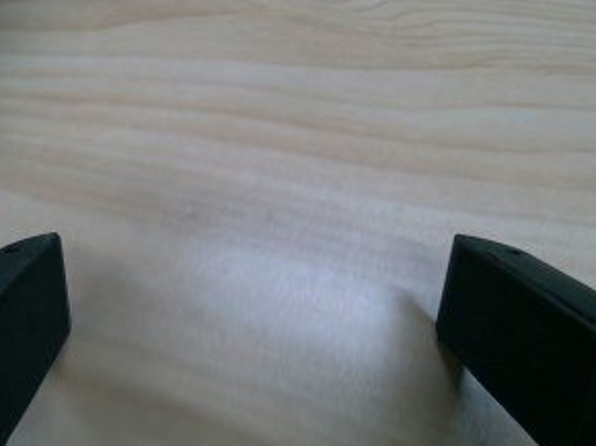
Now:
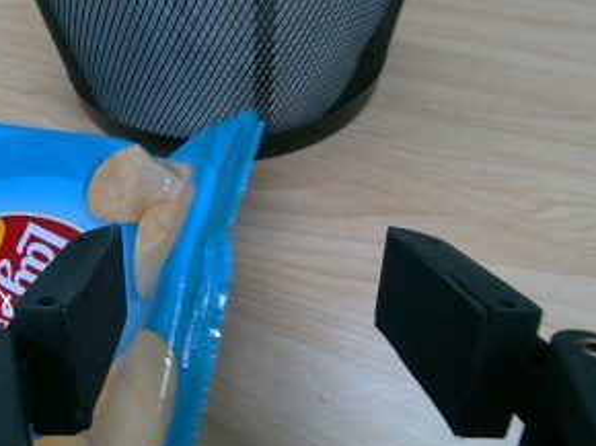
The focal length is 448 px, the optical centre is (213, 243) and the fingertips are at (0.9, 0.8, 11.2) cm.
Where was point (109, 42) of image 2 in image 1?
out of view
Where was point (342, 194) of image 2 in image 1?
[96, 1]
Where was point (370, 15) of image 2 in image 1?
out of view
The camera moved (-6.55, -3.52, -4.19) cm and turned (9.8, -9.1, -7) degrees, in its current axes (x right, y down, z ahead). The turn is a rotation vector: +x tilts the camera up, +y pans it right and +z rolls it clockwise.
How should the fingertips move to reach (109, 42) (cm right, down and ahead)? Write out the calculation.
Match in image 1: out of view, so can't triangulate
Depth by eye ≈ 19.2 cm
Right of the camera = (x - centre x) × depth / focal length = (109 - 213) × 19.2 / 448 = -4.5 cm
Down from the camera = (y - centre y) × depth / focal length = (42 - 243) × 19.2 / 448 = -8.6 cm
From the fingertips = (right, down, depth) - fingertips = (-4.5, -8.6, 19.2) - (0.9, 0.8, 11.2) = (-5.4, -9.4, 8.0) cm
Between the fingers? no
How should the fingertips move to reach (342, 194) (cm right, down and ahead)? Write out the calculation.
Match in image 1: (96, 1)
Lens distortion: small
Without the rotation = (96, 1) rotated by (-9.8, 9.1, 7) degrees = (198, 90)
Disparity in x = 198 - 342 = -144 px
Pixels from centre = 198 - 213 = -15 px
Depth = (focal length × move right - pixels from centre × move ahead) / disparity = (448 × (-6.55) - (-15) × (-4.19)) / (-144) = (-2934.4 - 62.85) / (-144) = -2997.25 / (-144) = 20.8 cm
Right of the camera = (x - centre x) × depth / focal length = (342 - 213) × 20.8 / 448 = 6.0 cm
Down from the camera = (y - centre y) × depth / focal length = (194 - 243) × 20.8 / 448 = -2.3 cm
From the fingertips = (right, down, depth) - fingertips = (6.0, -2.3, 20.8) - (0.9, 0.8, 11.2) = (5.1, -3.1, 9.6) cm
Between the fingers? no
